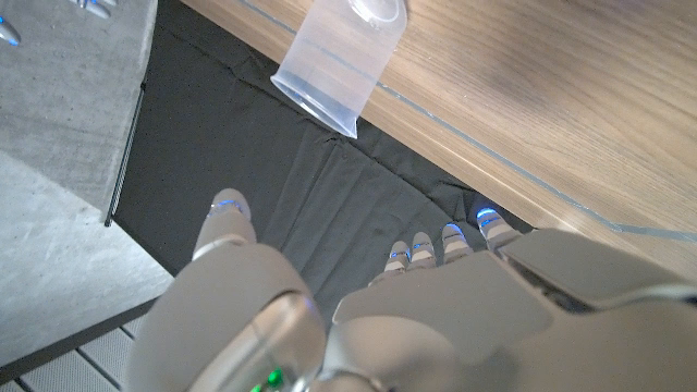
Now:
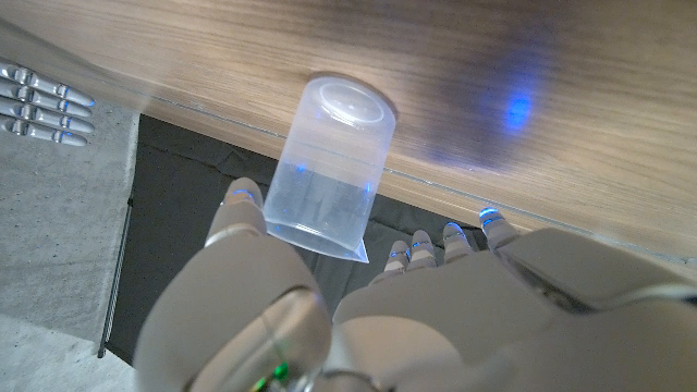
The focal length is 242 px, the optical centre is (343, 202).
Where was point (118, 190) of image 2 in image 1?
[132, 70]
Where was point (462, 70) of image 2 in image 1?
out of view
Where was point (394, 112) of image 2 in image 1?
[407, 10]
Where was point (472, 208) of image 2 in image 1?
[463, 155]
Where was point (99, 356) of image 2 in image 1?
[106, 225]
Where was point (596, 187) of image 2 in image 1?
[559, 125]
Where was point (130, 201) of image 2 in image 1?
[143, 86]
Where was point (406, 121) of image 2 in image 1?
[416, 24]
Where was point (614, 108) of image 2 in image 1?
[570, 20]
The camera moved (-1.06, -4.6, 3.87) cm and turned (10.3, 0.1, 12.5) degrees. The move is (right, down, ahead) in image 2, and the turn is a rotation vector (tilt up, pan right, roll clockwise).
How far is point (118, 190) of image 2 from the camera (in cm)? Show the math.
Same point in image 1: (132, 70)
Lens distortion: small, but non-square pixels can throw off triangulation
Estimated depth ≈ 66.2 cm
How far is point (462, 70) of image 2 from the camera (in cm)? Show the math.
Same point in image 1: out of view, so can't triangulate
Estimated depth ≈ 9.5 cm
